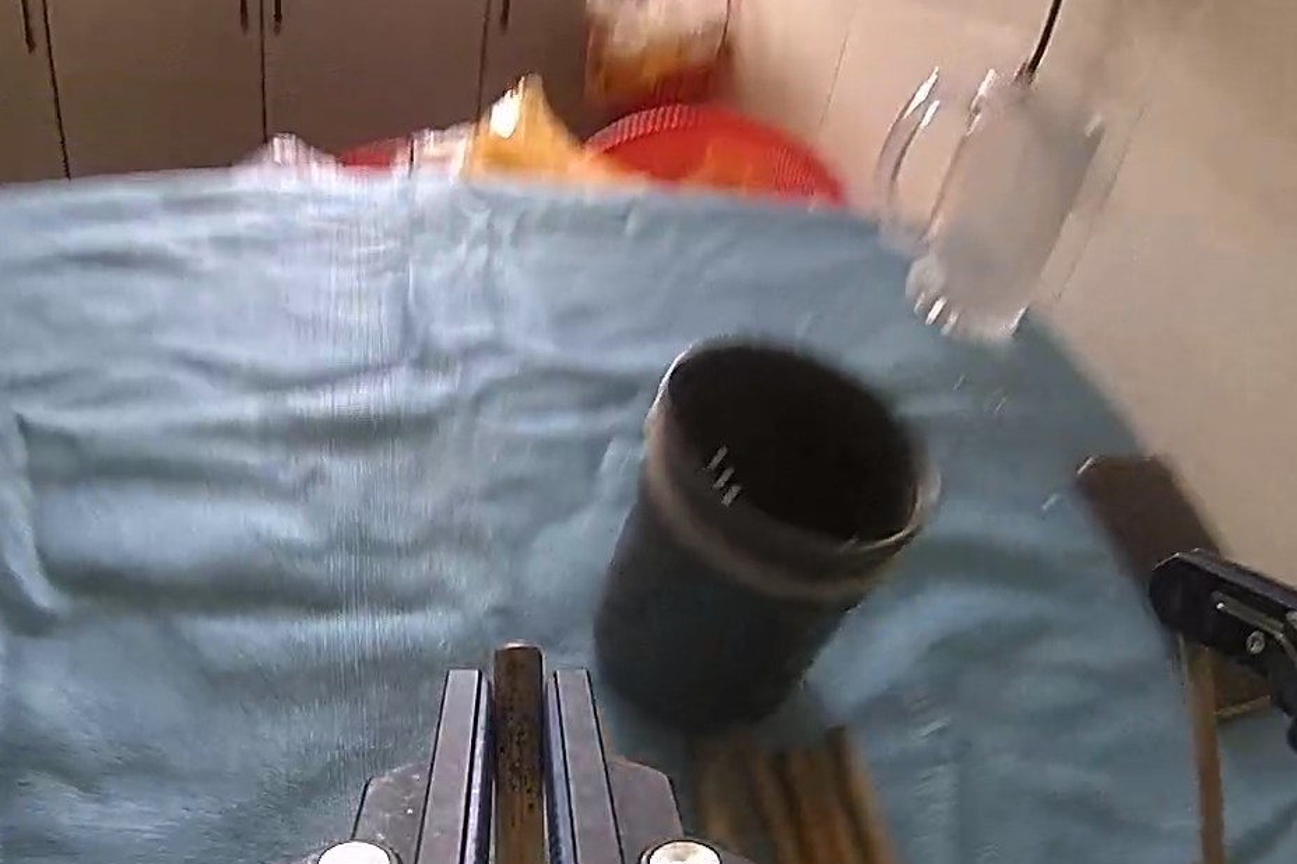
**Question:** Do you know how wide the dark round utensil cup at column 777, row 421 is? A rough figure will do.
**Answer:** 3 in

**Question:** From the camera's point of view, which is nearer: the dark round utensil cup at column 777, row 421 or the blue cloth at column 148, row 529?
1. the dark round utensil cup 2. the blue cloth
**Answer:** 1

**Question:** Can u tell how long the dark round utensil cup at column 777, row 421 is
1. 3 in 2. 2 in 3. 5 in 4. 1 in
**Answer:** 3

